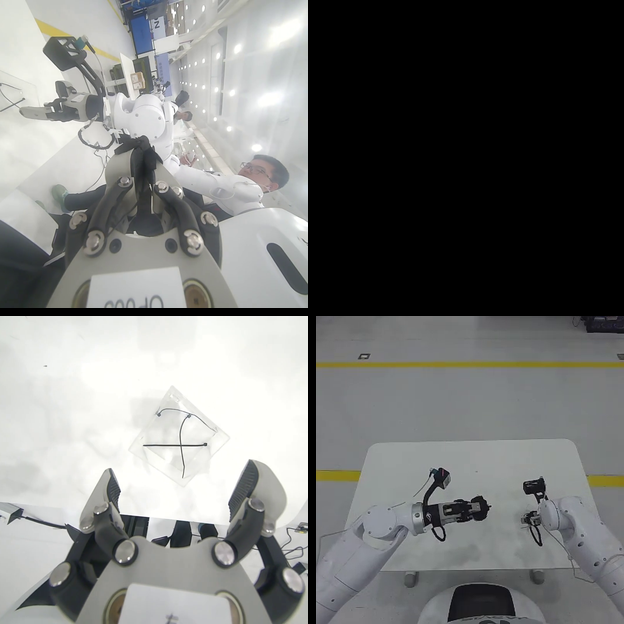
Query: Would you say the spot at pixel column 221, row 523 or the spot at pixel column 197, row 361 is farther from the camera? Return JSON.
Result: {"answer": "spot at pixel column 221, row 523"}
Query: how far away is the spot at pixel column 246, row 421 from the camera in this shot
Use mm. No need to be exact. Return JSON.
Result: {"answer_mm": 170}
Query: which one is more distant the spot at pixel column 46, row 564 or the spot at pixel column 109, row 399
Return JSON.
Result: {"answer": "spot at pixel column 46, row 564"}
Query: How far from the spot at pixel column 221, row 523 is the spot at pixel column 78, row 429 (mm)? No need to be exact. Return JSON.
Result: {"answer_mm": 317}
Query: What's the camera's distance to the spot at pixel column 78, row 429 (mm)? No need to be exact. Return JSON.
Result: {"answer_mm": 216}
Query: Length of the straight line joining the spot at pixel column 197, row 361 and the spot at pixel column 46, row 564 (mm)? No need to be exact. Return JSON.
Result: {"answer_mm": 2152}
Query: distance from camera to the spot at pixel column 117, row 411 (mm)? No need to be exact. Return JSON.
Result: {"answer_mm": 194}
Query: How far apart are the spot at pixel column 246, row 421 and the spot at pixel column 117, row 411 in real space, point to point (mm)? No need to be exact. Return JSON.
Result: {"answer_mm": 193}
